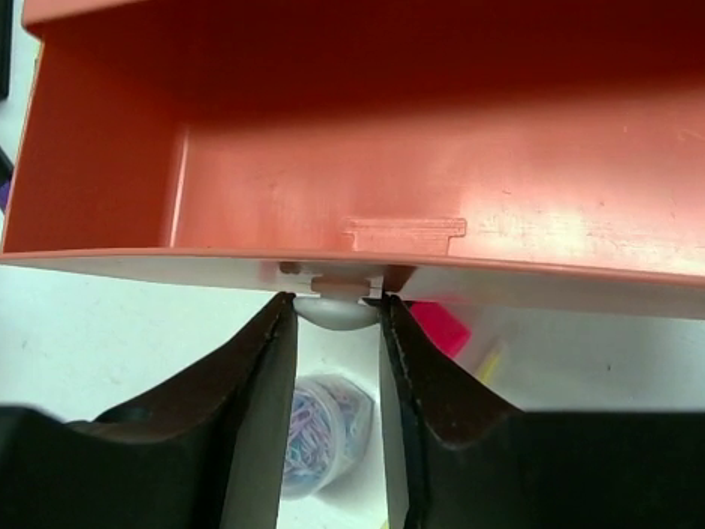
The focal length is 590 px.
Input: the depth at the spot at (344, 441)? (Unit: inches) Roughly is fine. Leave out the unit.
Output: 12
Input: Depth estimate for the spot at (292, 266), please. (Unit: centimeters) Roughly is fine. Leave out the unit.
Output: 12
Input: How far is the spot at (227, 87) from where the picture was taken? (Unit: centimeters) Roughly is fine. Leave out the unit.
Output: 20
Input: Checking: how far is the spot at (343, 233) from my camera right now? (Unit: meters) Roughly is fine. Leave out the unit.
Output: 0.18
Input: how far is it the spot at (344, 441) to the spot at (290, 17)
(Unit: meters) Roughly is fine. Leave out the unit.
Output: 0.21
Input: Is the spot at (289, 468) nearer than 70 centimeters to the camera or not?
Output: Yes
